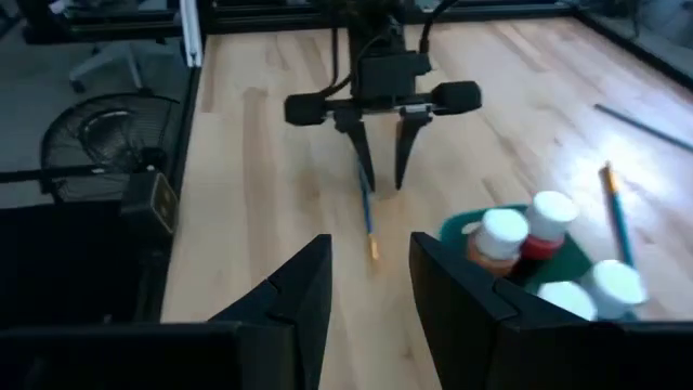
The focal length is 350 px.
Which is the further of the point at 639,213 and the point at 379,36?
the point at 639,213

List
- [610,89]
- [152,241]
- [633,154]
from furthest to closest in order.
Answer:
[610,89] > [633,154] > [152,241]

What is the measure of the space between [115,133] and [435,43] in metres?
0.908

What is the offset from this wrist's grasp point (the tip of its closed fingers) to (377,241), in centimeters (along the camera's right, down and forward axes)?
(1.9, 2.7, 21.9)

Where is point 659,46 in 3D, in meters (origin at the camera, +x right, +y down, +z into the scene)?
(0.539, -0.250, 0.599)

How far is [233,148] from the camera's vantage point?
0.409 metres

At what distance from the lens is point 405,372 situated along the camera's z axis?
0.826 feet

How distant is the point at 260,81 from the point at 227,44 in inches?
5.37

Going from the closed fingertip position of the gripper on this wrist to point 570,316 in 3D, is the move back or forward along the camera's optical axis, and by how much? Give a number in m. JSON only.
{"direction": "back", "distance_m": 0.049}

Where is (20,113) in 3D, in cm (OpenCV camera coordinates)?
(-164.3, -39.9, 176.7)

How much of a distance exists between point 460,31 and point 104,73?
2.156m

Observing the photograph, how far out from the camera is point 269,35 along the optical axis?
0.617 meters

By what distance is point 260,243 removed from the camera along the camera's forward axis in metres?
0.322

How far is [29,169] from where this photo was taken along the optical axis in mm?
1493

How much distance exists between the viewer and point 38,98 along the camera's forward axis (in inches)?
73.09

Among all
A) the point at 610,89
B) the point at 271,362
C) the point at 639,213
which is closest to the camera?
the point at 271,362

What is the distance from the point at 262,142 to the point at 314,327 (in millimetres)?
365

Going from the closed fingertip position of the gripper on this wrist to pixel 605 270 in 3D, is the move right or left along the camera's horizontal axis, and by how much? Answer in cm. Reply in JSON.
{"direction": "right", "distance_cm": 13.6}

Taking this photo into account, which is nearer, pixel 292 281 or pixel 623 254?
pixel 292 281

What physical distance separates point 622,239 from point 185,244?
41.1 centimetres

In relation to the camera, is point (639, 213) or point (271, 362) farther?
point (639, 213)

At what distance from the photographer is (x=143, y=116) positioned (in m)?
1.011

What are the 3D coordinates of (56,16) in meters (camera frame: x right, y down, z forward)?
(-0.455, -0.277, 0.552)

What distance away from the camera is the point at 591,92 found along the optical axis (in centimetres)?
52.2

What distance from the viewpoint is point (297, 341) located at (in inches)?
2.40

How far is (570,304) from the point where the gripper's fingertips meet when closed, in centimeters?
13.4

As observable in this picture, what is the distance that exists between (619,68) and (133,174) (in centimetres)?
71.5
